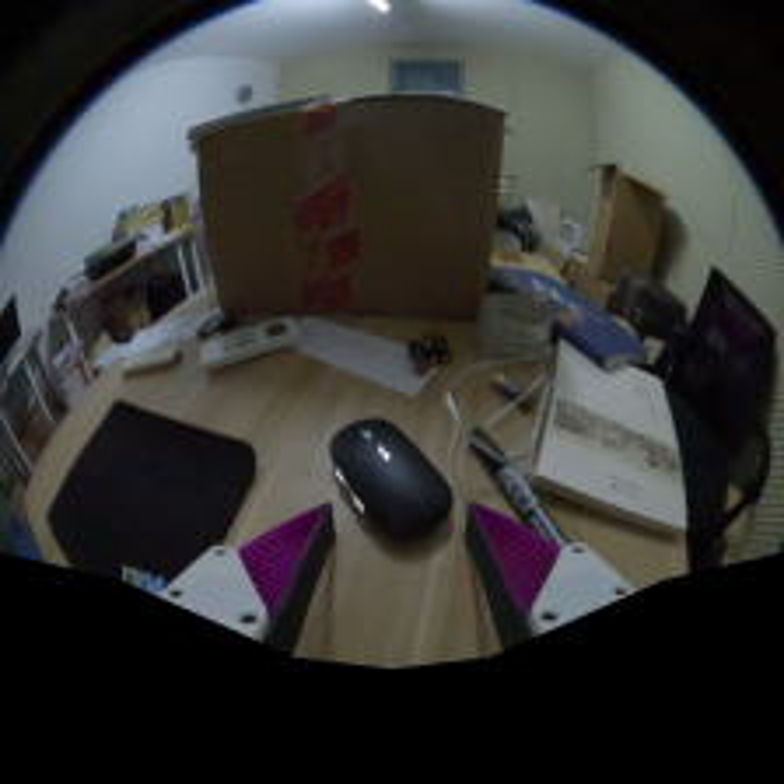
The mouse at (386, 477) measures 5.6 cm across.
From the lens, the mouse at (386, 477) is about 18.6 cm away.
